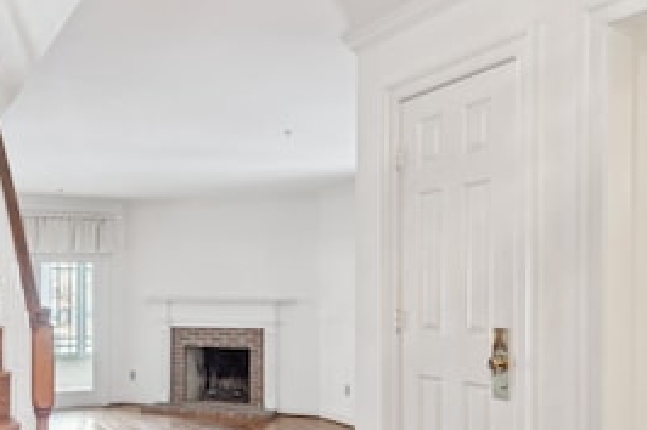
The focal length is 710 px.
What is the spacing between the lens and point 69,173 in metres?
6.36

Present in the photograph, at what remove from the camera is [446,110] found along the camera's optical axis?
311 centimetres

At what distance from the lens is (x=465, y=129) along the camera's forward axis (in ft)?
9.92

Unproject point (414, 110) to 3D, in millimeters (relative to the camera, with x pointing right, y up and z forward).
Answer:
(359, 431, 3265)

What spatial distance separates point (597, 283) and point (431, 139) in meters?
0.98

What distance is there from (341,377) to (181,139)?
10.7ft

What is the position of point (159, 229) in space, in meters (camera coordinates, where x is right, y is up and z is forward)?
(-1.94, -0.17, 8.18)

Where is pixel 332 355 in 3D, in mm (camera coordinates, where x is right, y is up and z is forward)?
(61, -1485, 7460)

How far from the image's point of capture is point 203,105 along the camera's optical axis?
4436mm

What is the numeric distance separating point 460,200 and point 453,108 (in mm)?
375

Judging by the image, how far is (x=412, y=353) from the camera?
3.16 metres

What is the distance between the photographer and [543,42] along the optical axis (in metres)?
2.73

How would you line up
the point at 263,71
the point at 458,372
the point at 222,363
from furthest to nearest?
the point at 222,363 → the point at 263,71 → the point at 458,372

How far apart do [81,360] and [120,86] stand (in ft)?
16.0

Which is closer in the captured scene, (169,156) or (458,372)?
(458,372)

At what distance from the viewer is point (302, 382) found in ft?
25.1

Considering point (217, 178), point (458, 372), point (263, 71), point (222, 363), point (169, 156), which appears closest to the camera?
point (458, 372)

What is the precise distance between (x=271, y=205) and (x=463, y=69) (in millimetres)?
5242

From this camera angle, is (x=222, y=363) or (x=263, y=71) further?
(x=222, y=363)

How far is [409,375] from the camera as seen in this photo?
3159mm

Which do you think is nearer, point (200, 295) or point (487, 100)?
point (487, 100)

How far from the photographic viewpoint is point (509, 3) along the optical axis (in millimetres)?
2869

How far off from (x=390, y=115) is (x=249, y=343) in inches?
197
